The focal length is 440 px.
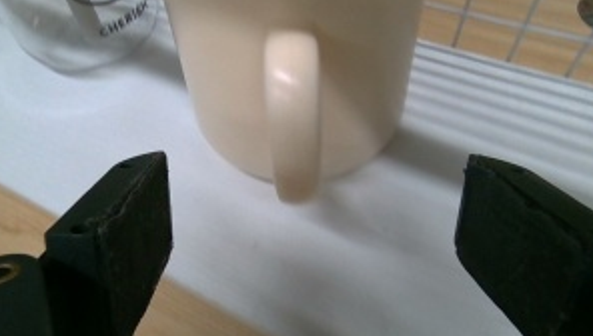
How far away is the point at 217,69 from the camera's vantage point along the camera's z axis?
129 mm

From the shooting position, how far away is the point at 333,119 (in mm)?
137

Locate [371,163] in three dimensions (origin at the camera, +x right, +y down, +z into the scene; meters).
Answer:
(0.029, -0.002, 0.171)

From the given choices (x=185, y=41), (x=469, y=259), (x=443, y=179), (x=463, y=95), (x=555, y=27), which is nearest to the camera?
(x=469, y=259)

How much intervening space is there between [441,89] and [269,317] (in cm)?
12.1

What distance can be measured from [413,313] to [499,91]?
0.107 meters

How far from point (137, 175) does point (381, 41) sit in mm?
77

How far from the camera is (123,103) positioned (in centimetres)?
19.6

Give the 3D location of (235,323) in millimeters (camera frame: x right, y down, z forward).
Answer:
(-22, 55, 154)

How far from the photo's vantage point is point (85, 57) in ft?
0.640

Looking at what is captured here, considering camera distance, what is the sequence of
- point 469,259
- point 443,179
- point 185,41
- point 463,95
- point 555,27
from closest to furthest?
point 469,259 → point 185,41 → point 443,179 → point 463,95 → point 555,27

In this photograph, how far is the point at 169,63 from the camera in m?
0.209

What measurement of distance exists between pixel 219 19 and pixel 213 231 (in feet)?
0.251

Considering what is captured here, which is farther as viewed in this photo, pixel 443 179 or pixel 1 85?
pixel 1 85

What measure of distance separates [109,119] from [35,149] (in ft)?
0.110

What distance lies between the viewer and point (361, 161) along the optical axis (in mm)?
164

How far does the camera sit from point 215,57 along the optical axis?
0.125 meters

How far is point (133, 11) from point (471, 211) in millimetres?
166

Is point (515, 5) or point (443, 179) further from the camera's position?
point (515, 5)

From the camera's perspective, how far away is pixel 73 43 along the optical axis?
7.41 inches

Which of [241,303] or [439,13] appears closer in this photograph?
[241,303]

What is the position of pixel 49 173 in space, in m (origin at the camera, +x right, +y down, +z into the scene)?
(-0.103, 0.002, 0.175)

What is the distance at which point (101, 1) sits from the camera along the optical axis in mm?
177
